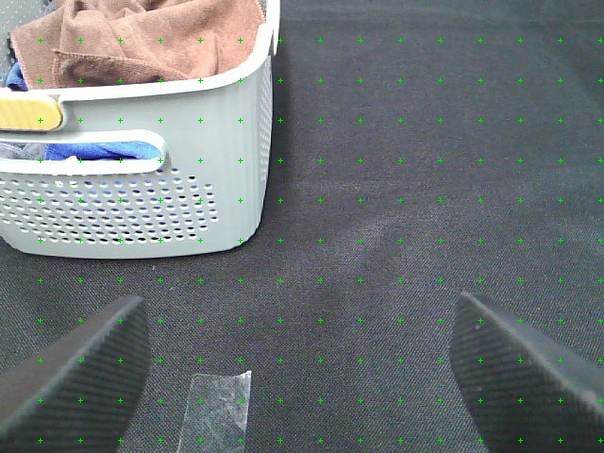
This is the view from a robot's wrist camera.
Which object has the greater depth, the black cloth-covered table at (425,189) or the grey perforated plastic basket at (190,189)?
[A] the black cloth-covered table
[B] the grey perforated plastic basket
A
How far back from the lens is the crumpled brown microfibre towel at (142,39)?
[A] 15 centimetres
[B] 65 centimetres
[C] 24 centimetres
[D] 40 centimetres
D
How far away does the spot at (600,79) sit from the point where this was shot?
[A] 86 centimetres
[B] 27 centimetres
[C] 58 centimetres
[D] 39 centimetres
C
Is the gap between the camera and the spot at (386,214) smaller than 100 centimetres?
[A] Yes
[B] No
A
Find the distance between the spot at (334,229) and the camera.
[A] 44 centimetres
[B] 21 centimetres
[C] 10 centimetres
A
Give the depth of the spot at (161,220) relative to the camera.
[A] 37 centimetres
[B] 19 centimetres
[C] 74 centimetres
A
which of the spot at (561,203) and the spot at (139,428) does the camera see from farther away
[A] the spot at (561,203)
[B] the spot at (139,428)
A
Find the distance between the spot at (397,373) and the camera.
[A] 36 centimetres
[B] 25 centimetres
A
